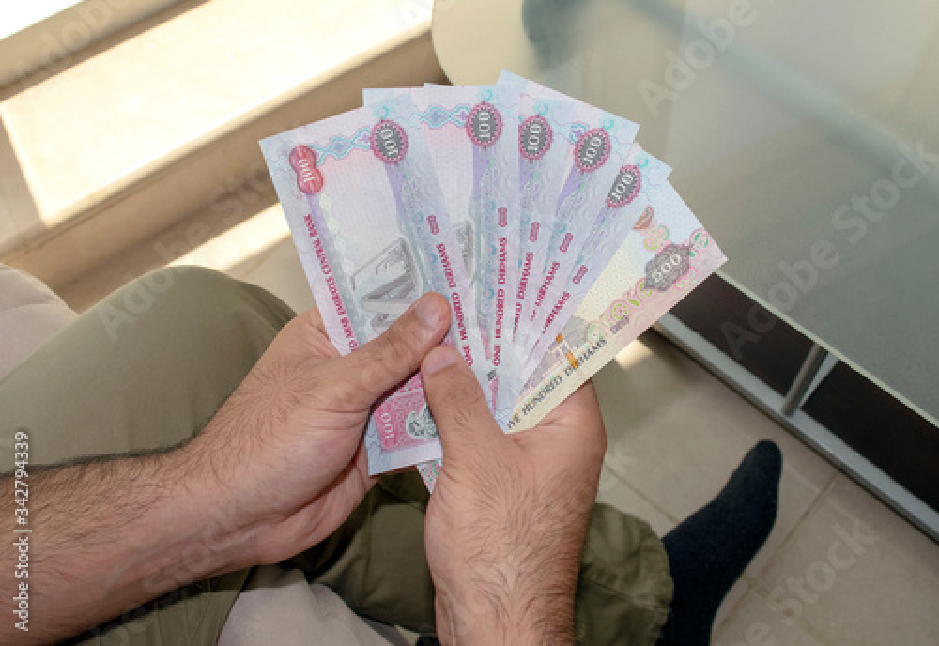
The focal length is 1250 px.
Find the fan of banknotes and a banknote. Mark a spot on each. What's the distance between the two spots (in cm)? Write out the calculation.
Fan of banknotes: at (487, 241), depth ≈ 54.1 cm
Banknote: at (374, 250), depth ≈ 54.1 cm
Gap across the image ≈ 4.9 cm
Depth gap = 54.1 - 54.1 = 0.0 cm
Straight-line distance = √(gap across the image² + depth gap²) = √(4.9² + 0.0²) = 4.9 cm
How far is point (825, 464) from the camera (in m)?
0.745
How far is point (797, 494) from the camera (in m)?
0.738
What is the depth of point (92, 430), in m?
0.515
